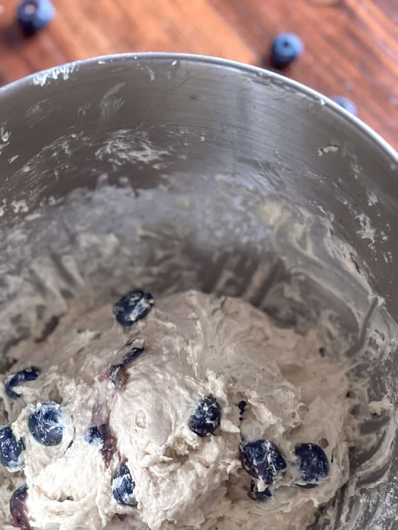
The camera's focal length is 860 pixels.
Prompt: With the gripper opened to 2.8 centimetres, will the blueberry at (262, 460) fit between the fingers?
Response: yes

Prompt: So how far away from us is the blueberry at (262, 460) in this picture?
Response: The depth is 28.4 centimetres.

